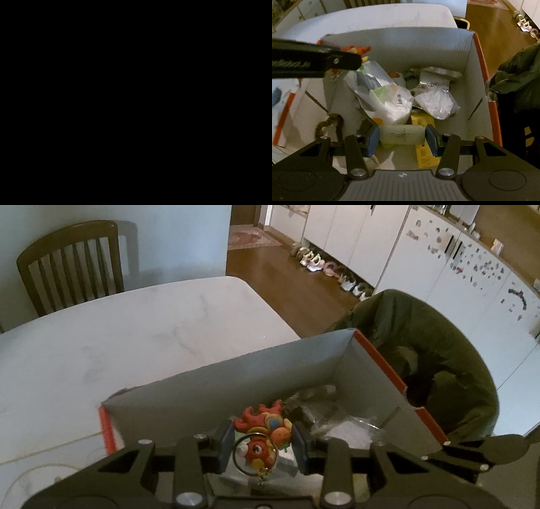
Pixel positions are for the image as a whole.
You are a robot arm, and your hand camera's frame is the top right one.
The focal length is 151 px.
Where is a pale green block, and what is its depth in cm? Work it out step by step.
Position in the image: (401, 135)
Opposite edges: (402, 124), (402, 145)
Size in the image = 145 - 124 = 21 px
Actual size: about 2.0 cm
Distance = focal length * actual size / size in the image = 151 * 2.0 / 21 = 14.4 cm
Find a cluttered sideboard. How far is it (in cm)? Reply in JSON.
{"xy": [291, 7], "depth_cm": 77.3}
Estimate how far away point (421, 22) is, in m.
0.409
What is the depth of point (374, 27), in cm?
42.2
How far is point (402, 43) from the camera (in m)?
0.249
